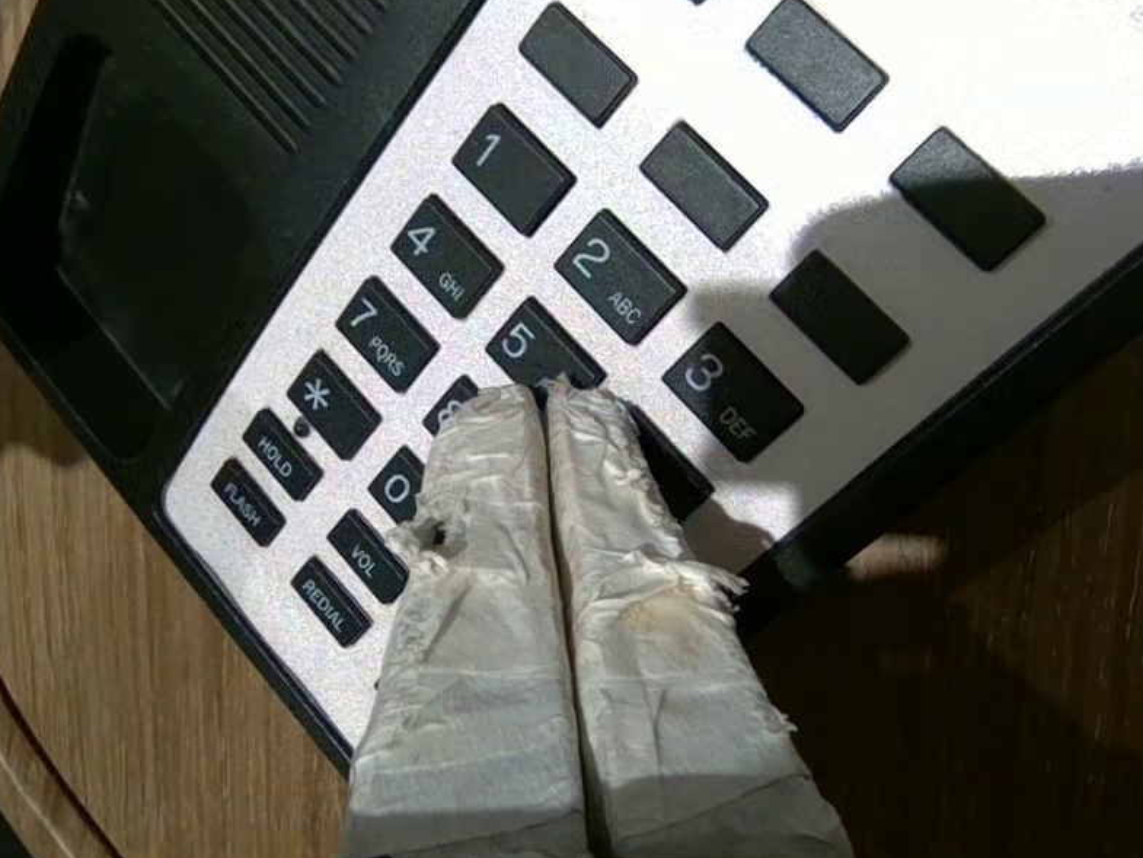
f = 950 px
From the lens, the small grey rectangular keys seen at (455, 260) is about 13.6 centimeters away.
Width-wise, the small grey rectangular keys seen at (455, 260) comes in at 1.1 centimeters.
